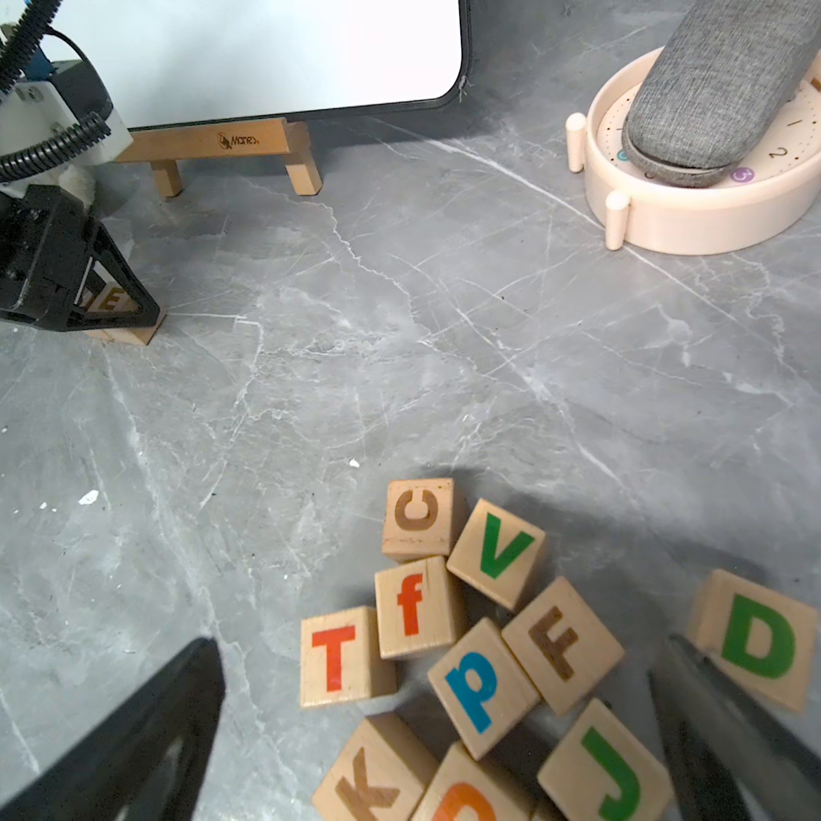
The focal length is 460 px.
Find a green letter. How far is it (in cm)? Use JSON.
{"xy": [747, 608], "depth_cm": 15.0}
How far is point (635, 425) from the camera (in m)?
0.216
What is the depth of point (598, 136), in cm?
25.8
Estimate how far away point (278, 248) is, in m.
0.347
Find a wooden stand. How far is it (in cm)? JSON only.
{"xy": [254, 138], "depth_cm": 32.8}
